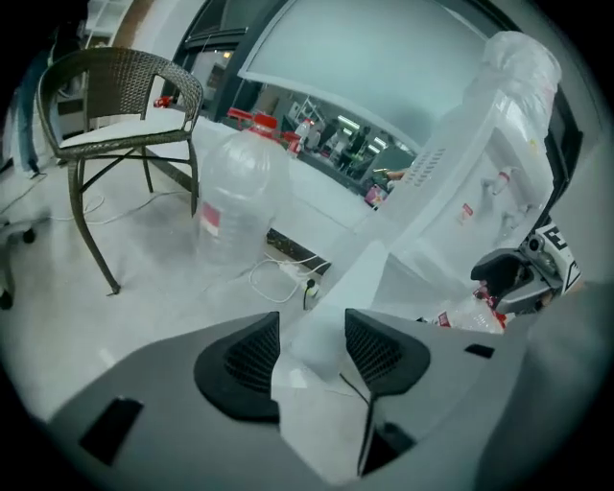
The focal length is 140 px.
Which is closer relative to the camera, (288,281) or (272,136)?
(272,136)

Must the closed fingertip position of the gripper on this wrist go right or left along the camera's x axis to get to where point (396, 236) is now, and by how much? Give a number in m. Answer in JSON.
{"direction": "right", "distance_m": 0.190}

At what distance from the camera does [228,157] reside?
0.973ft

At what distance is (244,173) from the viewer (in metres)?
0.315

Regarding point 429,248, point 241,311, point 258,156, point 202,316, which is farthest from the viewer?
point 241,311

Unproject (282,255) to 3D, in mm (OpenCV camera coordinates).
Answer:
(-131, 64, 721)

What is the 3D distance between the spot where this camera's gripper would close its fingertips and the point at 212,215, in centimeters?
39.3

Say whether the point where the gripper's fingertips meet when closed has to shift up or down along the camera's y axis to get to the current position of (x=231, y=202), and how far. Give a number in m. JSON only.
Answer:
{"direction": "up", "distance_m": 0.157}

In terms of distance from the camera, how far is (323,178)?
0.720 meters

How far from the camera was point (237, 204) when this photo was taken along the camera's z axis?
0.346 metres

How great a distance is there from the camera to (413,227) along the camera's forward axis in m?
0.263

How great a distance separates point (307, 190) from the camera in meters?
0.604

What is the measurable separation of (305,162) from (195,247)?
72.4 centimetres

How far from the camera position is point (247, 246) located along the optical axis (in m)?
0.469

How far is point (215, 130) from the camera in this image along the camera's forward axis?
641 millimetres

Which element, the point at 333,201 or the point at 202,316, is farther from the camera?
the point at 333,201

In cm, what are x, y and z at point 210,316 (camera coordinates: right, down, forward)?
(-30.9, 23.4, 37.7)

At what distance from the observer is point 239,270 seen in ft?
1.733

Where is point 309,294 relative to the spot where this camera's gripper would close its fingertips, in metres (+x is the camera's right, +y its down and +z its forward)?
(-0.004, 0.174, 0.500)

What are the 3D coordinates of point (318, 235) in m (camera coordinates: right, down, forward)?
(0.044, -0.035, 0.664)

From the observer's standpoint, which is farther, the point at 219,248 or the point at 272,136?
the point at 219,248

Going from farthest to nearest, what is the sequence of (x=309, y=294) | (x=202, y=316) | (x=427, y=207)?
1. (x=309, y=294)
2. (x=202, y=316)
3. (x=427, y=207)

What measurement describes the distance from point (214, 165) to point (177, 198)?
1.902 feet

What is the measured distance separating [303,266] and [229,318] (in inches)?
16.08

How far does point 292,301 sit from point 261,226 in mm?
325

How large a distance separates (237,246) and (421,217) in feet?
1.670

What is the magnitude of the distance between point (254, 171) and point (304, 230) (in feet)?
1.236
